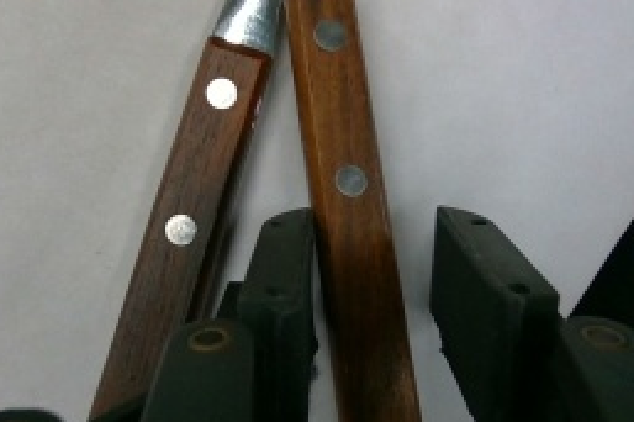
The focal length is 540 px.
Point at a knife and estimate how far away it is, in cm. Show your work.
Position in the image: (378, 413)
Endpoints: (313, 210), (387, 199)
Span in the image = √((387 - 313)² + (210 - 199)²) = 75 px
Physical span ≈ 1.4 cm
Distance from the camera = focal length × physical span / span in the image = 540 × 1.4 / 75 = 10.1 cm
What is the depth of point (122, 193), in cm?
11.1
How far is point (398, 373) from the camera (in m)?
0.10
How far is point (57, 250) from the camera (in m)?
0.11
